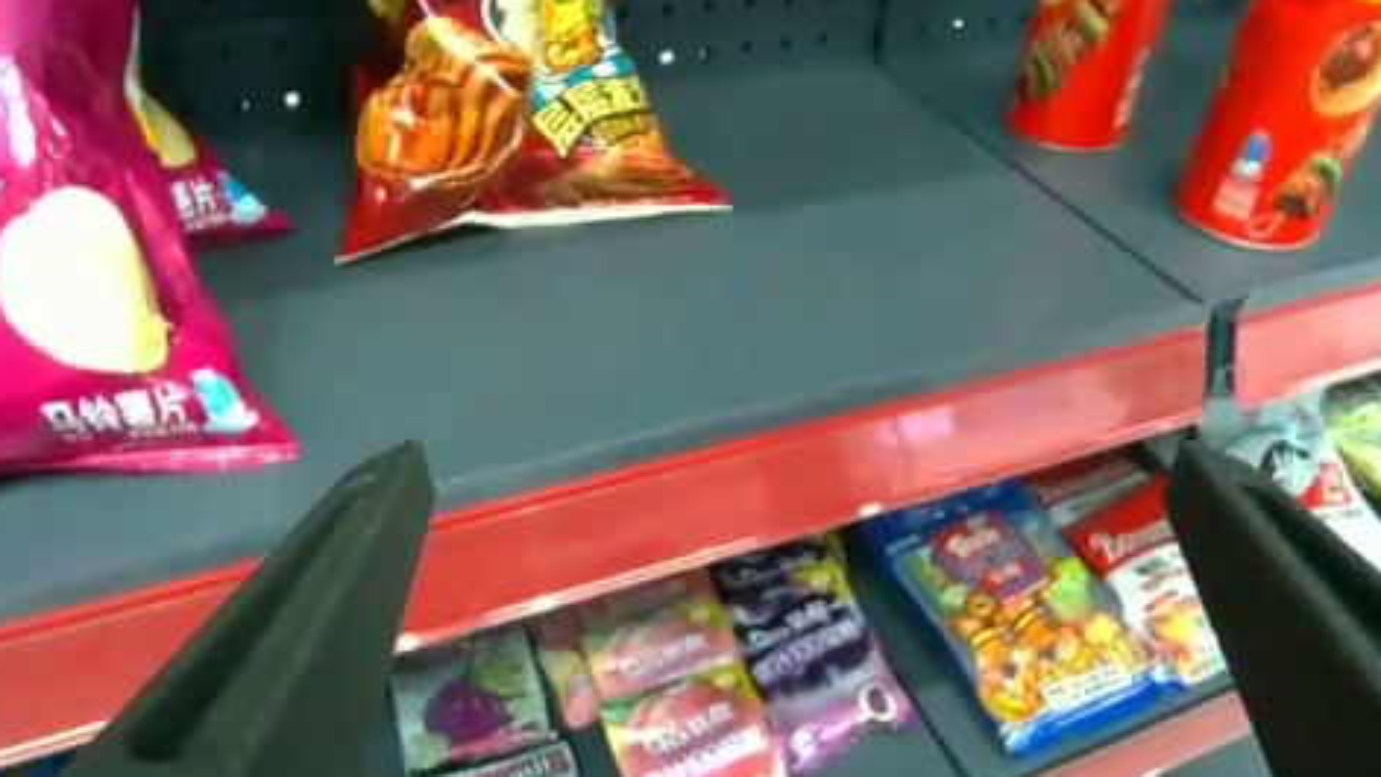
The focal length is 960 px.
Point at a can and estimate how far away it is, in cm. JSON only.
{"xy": [1329, 33], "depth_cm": 38.1}
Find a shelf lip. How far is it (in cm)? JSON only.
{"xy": [1329, 338], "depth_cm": 42.9}
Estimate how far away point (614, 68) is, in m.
0.409
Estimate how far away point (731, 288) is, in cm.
39.7
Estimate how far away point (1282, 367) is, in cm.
42.3
